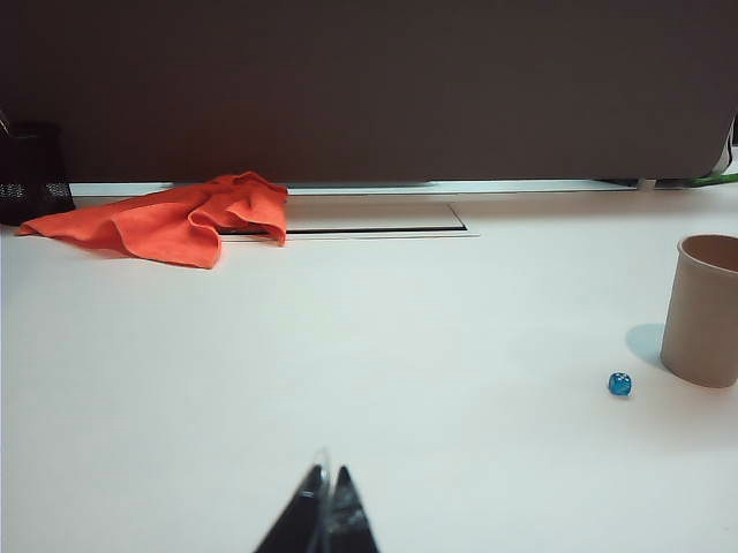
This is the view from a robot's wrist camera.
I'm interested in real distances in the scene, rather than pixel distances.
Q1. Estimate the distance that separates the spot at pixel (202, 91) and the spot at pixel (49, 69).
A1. 16.5 cm

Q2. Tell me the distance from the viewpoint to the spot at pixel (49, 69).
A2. 58.6 cm

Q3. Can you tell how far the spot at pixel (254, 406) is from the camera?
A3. 34.3 cm

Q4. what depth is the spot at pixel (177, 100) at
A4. 62.0 cm

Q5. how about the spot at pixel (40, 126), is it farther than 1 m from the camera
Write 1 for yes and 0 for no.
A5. 0

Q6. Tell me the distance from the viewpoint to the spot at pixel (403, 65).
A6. 63.4 cm

